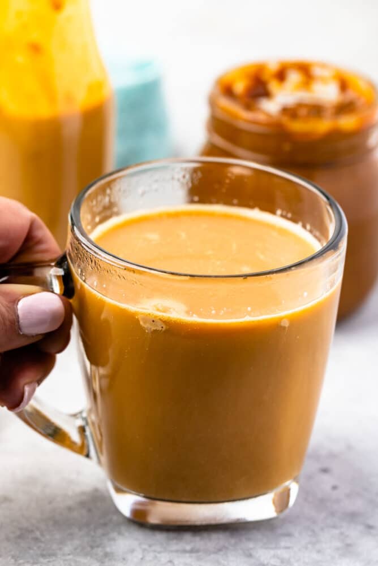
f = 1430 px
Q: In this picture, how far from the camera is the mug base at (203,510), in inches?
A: 18.3 inches
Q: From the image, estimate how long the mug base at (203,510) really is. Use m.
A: 0.057 meters
